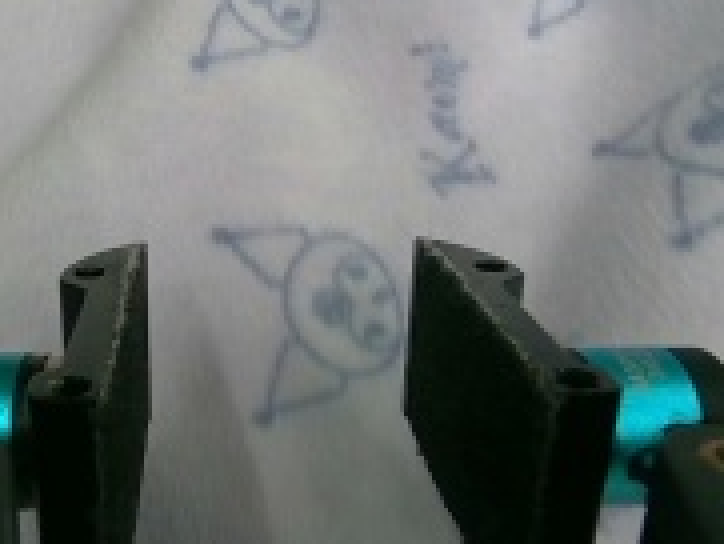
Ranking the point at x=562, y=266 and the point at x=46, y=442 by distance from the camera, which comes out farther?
point at x=562, y=266

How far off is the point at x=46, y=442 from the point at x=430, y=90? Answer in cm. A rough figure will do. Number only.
9

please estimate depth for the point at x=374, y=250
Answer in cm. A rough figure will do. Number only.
13

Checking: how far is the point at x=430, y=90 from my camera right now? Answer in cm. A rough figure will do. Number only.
14

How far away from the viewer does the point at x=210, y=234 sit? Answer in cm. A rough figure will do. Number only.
13

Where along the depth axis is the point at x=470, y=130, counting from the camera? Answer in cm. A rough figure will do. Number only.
14

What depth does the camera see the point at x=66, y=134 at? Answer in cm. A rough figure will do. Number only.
13

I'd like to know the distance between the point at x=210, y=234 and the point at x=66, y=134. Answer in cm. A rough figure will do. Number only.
3

